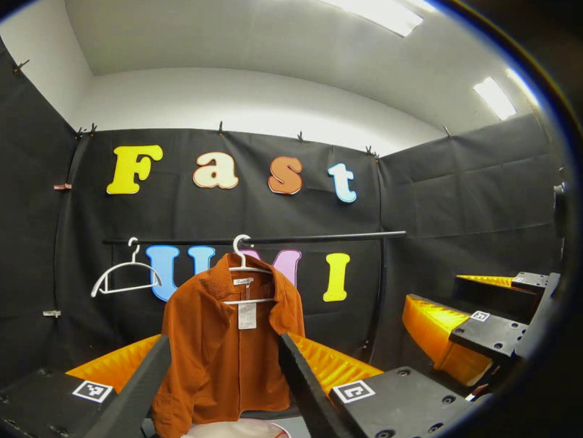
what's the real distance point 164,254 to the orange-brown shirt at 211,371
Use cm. Approximately 70.0 cm
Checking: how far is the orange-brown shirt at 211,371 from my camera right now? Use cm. Approximately 48.8 cm
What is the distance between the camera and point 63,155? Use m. Approximately 0.748 m
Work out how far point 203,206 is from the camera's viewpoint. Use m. Approximately 1.098 m
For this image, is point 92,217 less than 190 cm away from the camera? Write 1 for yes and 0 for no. 1
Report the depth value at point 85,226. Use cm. Approximately 81.0 cm
